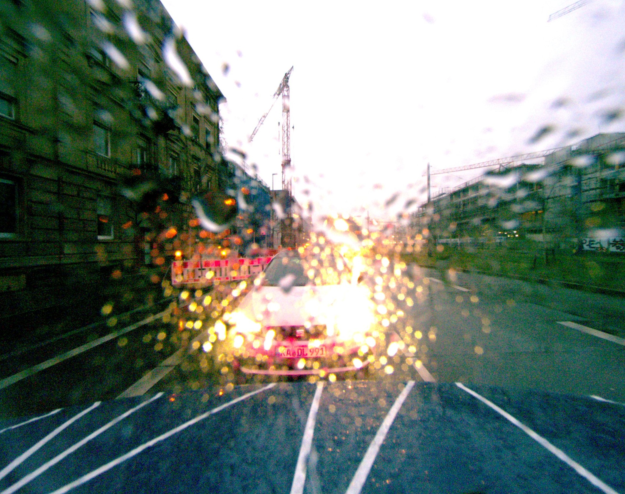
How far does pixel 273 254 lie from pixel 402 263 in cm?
852

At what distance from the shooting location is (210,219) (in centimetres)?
2259

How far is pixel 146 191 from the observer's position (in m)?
13.2

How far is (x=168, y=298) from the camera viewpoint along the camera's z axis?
915cm

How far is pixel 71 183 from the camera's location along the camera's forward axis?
1030 centimetres

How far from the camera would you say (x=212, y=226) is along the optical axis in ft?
76.3

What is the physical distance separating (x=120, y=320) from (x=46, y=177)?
22.2 feet

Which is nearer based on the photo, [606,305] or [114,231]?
[606,305]

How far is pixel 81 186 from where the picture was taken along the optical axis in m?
10.7

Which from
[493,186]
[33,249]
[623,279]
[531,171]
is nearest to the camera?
[33,249]

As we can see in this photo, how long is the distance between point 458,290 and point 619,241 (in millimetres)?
48368

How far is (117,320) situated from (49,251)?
5.63 metres

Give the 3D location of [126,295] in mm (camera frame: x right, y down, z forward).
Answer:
(-6229, 1643, 9271)

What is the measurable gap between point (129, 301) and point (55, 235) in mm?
4154

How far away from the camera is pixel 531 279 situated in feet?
31.5

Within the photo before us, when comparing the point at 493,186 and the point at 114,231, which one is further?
the point at 493,186

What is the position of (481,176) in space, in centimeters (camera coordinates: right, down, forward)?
(5004, -2065, 7675)

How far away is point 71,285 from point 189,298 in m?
4.11

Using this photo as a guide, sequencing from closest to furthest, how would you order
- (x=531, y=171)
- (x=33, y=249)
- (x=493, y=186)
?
1. (x=33, y=249)
2. (x=531, y=171)
3. (x=493, y=186)

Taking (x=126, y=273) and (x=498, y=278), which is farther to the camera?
(x=126, y=273)

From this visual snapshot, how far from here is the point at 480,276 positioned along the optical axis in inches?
437

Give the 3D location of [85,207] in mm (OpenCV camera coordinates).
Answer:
(-8861, -1534, 10840)

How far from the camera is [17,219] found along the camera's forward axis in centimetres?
882
